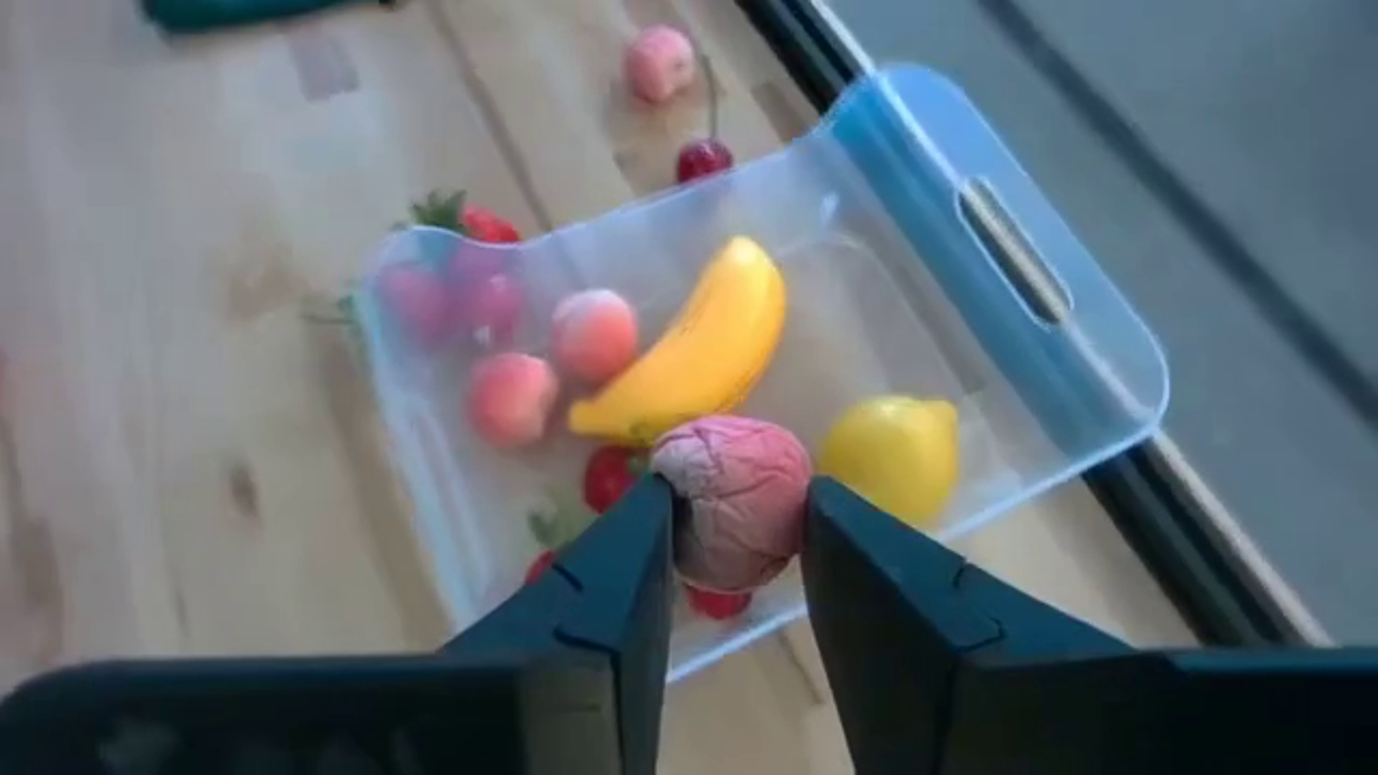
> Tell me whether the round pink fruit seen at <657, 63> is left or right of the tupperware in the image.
left
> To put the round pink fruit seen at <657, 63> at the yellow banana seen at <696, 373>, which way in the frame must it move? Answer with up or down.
down
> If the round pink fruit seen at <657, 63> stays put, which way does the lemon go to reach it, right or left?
left
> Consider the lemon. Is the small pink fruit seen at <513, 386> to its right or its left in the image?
left
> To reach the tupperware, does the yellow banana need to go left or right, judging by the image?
right
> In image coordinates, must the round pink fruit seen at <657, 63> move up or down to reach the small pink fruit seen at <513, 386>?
down
